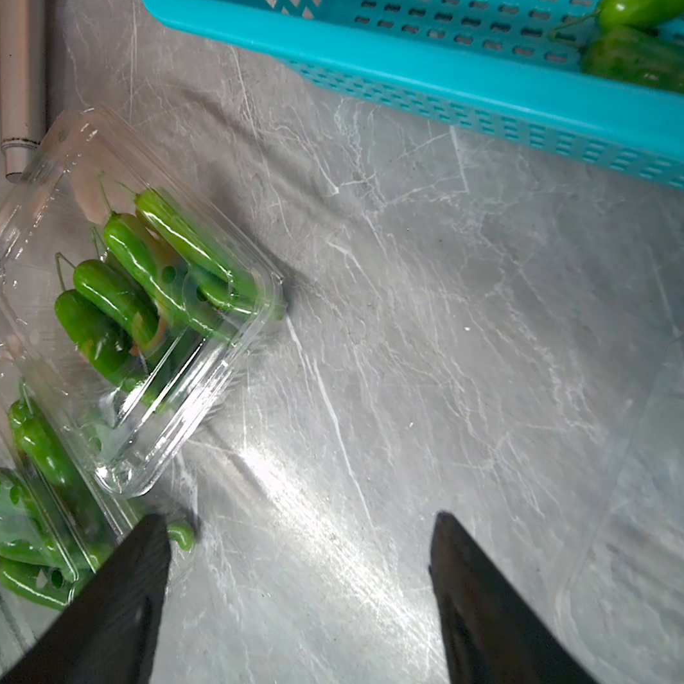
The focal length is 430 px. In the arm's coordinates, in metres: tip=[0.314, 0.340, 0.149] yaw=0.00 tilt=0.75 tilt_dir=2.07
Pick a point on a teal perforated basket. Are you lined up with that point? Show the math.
Teal perforated basket: pixel (494, 94)
Where the gripper would land if lowered vertically: (407, 447)
Error right in the image ≈ 0.046 m
Error up in the image ≈ 0.104 m
Image right, in the arm's axes = (cos(yaw), sin(yaw)) = (cos(0.00), sin(0.00)) = (1.000, 0.000)
Image up, in the arm's axes = (-sin(yaw), cos(yaw)) = (0.000, 1.000)
Move = error right × image right + error up × image up = 0.046 × (1.000, 0.000) + 0.104 × (0.000, 1.000) = (0.046, 0.104) m
New position = tip + move = (0.314, 0.340) + (0.046, 0.104) = (0.360, 0.444) m
Length of the move = √(0.046² + 0.104²) = 0.114 m
Lined up (within 0.02 m)? 0.114 ≥ 0.02, so no
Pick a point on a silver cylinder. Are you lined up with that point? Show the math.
Silver cylinder: pixel (23, 49)
Where the gripper would land if lowered vertically: (407, 447)
Error right in the image ≈ -0.289 m
Error up in the image ≈ 0.270 m
Image right, in the arm's axes = (cos(yaw), sin(yaw)) = (cos(0.00), sin(0.00)) = (1.000, 0.000)
Image up, in the arm's axes = (-sin(yaw), cos(yaw)) = (0.000, 1.000)
Move = error right × image right + error up × image up = -0.289 × (1.000, 0.000) + 0.270 × (0.000, 1.000) = (-0.289, 0.270) m
New position = tip + move = (0.314, 0.340) + (-0.289, 0.270) = (0.025, 0.610) m
Length of the move = √((-0.289)² + 0.270²) = 0.396 m
Lined up (within 0.02 m)? 0.396 ≥ 0.02, so no
